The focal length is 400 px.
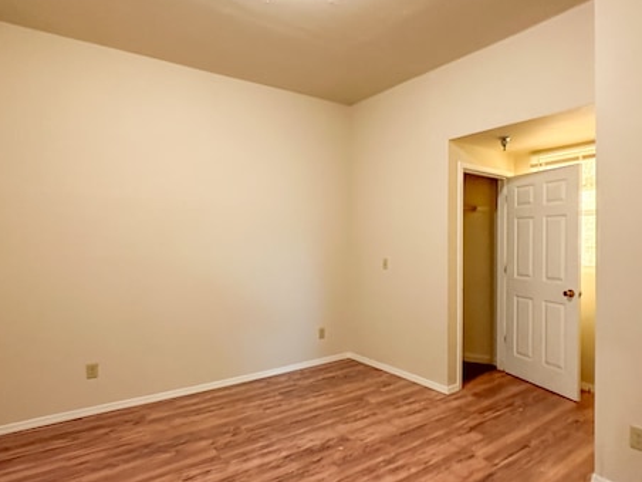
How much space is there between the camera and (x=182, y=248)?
3.45 meters

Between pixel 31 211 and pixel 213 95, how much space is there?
1.72m

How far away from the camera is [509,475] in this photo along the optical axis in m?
2.25

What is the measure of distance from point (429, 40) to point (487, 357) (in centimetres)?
325

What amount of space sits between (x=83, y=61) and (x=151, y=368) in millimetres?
2454

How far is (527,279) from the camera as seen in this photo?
12.5 feet

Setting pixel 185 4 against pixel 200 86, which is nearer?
pixel 185 4

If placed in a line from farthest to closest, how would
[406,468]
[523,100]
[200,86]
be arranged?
[200,86]
[523,100]
[406,468]

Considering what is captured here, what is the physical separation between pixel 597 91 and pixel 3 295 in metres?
3.91

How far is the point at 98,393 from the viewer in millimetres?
3082

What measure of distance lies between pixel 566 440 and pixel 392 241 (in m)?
2.13

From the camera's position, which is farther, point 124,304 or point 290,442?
point 124,304

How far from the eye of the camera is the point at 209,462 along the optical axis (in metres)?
2.42

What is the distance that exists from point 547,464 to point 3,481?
10.3 ft

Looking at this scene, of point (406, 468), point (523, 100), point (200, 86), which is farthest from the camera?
point (200, 86)

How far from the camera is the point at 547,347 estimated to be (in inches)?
140

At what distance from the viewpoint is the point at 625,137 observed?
6.61 ft

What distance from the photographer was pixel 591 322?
11.7 ft

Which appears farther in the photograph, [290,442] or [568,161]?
[568,161]

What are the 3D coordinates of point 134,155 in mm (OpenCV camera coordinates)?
(-1504, -685, 3215)

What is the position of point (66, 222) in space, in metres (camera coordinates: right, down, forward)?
(-1.89, -0.13, 2.96)

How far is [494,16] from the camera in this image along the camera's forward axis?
2659 mm

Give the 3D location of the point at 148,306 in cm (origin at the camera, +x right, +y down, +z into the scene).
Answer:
(-142, 54, 328)
